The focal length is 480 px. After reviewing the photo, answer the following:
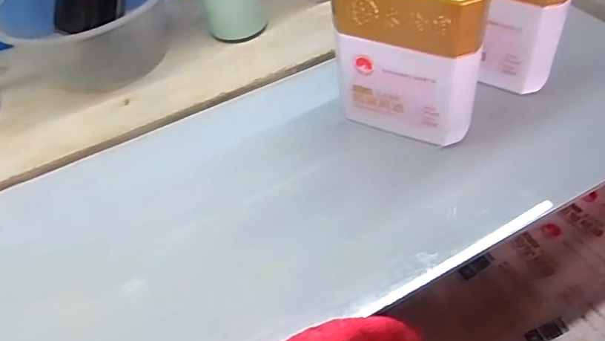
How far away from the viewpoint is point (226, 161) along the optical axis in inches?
18.02

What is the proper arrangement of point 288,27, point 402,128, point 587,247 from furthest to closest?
point 288,27
point 587,247
point 402,128

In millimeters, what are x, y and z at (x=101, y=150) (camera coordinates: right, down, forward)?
(-175, -19, 431)

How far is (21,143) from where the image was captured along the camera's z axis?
0.43 metres

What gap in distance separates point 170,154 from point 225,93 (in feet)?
0.25

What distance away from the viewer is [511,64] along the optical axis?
0.40 m

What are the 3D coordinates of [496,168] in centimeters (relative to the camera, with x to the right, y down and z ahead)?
(19.7, -0.3, 47.5)

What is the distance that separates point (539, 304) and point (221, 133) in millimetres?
321

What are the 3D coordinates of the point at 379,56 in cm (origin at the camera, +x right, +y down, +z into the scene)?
(5.9, -8.6, 35.2)

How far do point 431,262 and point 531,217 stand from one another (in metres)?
0.21

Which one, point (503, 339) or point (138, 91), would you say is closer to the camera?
point (503, 339)

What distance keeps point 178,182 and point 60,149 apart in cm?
10.3

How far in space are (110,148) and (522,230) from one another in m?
0.39

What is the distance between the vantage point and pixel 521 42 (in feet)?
1.25

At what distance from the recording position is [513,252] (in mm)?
451

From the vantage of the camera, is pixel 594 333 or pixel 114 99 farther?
pixel 114 99

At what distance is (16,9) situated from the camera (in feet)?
1.55

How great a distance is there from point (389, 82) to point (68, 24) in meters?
0.31

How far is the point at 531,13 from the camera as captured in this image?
1.183 feet

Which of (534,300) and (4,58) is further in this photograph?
(4,58)

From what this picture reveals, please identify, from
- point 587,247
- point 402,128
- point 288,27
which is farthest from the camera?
point 288,27

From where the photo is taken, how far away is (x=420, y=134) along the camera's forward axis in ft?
1.28

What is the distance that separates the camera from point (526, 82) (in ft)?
1.32
